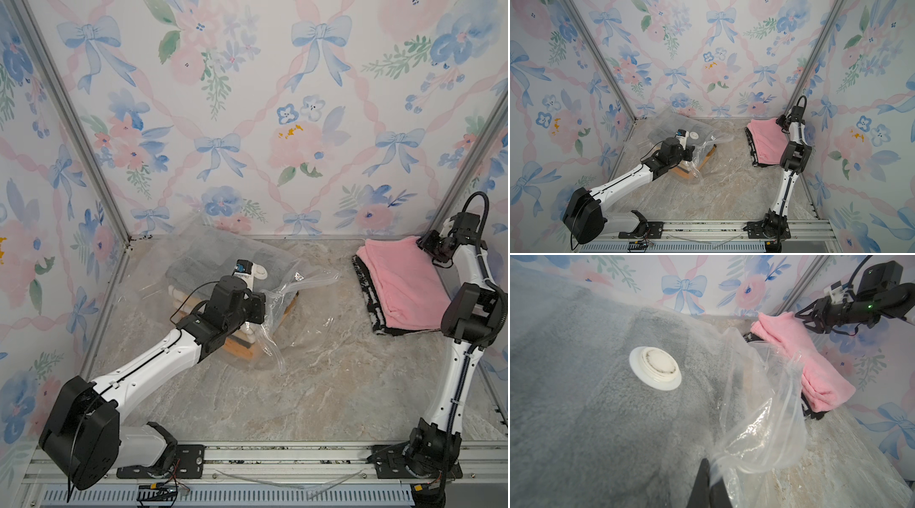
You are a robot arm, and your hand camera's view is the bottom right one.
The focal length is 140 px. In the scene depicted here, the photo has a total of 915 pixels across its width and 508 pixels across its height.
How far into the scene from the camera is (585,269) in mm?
316

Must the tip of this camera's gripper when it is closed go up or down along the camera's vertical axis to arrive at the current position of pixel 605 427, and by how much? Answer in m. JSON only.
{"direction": "up", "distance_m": 0.019}

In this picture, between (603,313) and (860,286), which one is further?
(860,286)

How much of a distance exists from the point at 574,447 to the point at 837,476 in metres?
0.517

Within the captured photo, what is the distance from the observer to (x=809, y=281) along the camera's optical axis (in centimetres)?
58.8

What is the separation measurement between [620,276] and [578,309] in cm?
26.6

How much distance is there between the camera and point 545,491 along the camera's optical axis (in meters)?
0.081

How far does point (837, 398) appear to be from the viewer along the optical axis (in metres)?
0.374

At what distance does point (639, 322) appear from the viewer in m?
0.178

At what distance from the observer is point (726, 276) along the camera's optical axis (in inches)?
18.26

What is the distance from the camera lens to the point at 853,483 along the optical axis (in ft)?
1.177

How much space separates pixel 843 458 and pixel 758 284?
1.951 ft

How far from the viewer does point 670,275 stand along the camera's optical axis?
394 mm

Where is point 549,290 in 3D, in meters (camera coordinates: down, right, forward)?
(-0.100, -0.183, 0.162)

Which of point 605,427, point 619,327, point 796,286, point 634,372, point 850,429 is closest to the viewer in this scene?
point 605,427

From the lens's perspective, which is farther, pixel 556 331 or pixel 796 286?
pixel 796 286

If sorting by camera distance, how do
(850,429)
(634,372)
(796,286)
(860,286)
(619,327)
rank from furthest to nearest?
(796,286) → (850,429) → (860,286) → (619,327) → (634,372)

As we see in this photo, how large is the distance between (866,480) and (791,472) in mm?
244

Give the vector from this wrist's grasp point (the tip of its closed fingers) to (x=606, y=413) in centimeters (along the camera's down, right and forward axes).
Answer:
(-2.8, -8.2, 1.8)

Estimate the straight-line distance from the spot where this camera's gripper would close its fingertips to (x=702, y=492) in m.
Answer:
0.030

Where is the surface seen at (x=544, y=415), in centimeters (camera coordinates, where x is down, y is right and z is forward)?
(2.0, -11.8, 10.0)

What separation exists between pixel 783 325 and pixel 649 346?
0.466m

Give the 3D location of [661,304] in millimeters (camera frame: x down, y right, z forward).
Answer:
(-234, -151, 442)

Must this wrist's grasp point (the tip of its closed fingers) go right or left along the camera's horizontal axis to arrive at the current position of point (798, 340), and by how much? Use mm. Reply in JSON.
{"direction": "right", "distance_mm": 288}

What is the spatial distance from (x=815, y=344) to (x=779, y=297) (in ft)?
0.823

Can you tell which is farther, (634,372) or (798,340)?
(798,340)

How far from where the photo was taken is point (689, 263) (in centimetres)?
39.1
